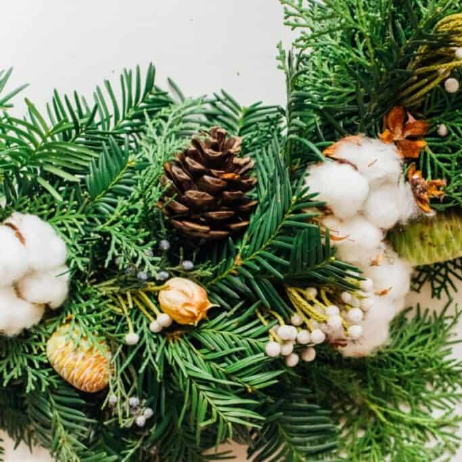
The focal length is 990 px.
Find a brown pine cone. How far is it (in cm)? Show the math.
Pixel: (209, 186)
Edges: (202, 236), (218, 126)
Apparent size = √((218 − 202)² + (236 − 126)²) = 111 px
Real size ≈ 5.8 cm
Depth = focal length × real size / apparent size = 990 × 5.8 / 111 = 51.7 cm
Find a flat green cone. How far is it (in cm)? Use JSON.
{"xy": [438, 237], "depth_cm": 57.9}
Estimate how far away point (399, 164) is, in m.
0.548
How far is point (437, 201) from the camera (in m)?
0.578
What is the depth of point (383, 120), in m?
0.560
